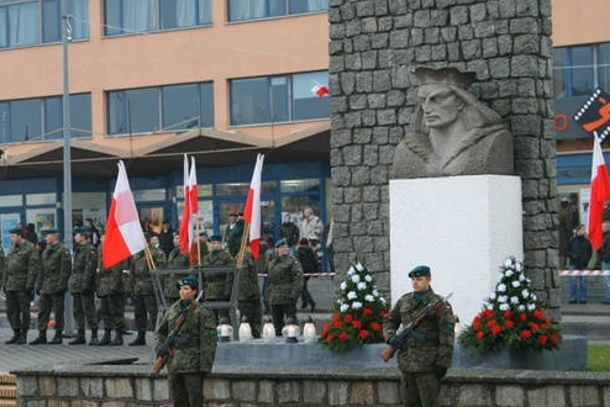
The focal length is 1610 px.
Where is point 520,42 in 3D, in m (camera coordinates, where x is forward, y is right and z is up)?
(17.04, 2.28, 1.71)

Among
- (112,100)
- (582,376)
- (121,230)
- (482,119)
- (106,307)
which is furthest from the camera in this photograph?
(112,100)

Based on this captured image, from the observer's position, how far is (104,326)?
26.9 meters

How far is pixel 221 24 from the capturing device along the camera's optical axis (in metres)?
43.5

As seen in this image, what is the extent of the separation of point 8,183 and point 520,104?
3156cm

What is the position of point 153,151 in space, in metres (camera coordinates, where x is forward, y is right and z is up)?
(38.80, -3.65, 1.27)

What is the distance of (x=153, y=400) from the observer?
1638 cm

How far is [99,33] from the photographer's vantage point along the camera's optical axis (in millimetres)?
45585

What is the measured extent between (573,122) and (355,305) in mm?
21270

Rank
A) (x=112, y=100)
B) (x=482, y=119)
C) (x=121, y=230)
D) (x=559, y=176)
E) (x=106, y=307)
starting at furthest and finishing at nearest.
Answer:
(x=112, y=100)
(x=559, y=176)
(x=106, y=307)
(x=121, y=230)
(x=482, y=119)

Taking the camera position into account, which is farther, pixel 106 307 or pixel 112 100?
pixel 112 100

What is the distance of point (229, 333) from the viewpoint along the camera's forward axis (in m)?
19.1

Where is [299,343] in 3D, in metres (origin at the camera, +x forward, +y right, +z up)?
(17.57, -0.06, -1.53)

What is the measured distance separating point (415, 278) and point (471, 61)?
398 centimetres

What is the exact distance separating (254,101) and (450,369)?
2822 centimetres

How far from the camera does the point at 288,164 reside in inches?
1631

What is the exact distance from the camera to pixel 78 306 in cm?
2561

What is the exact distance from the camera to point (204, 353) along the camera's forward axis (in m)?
15.3

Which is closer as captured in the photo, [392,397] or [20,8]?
[392,397]

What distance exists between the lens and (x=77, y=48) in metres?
46.0

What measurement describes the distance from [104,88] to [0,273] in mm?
19968

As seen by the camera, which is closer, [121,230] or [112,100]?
[121,230]

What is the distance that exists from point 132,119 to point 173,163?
14.4 ft
